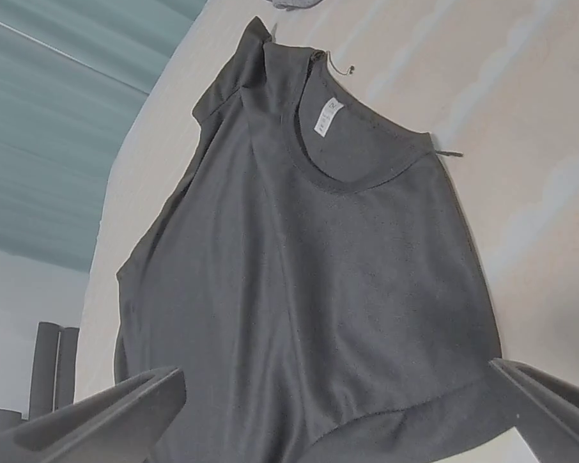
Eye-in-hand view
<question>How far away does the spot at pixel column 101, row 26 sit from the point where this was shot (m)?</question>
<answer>I'd estimate 1.243 m.</answer>
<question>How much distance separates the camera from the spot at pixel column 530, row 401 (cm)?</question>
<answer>About 6.2 cm from the camera.</answer>
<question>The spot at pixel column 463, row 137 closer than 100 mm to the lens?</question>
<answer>No</answer>
